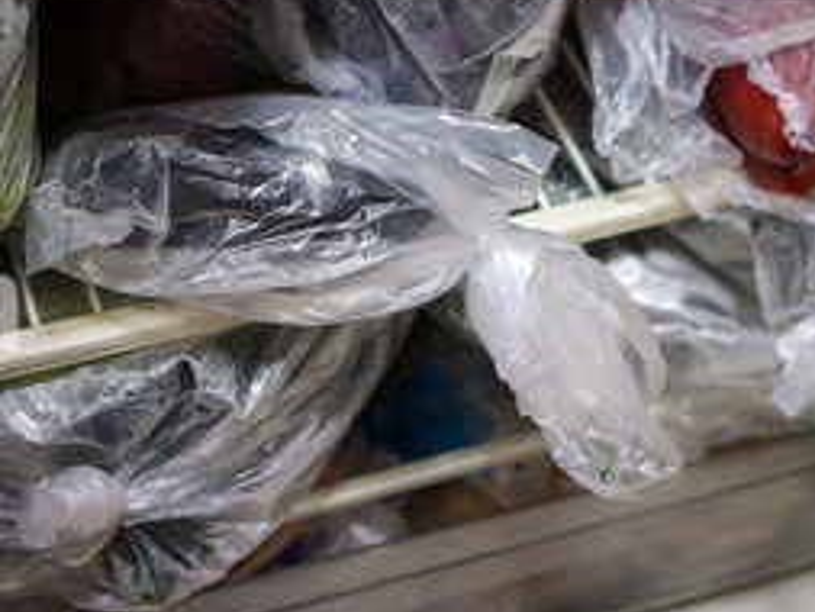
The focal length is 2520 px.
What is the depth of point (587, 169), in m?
1.183
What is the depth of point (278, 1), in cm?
109.6
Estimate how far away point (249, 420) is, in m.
1.145
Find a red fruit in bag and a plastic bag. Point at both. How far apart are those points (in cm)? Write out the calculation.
Red fruit in bag: at (755, 117), depth ≈ 113.4 cm
Plastic bag: at (362, 246), depth ≈ 108.5 cm
Difference across the image ≈ 18.2 cm
Depth difference = 113.4 - 108.5 = 4.9 cm
Straight-line distance = √(difference across the image² + depth difference²) = √(18.2² + 4.9²) = 18.8 cm
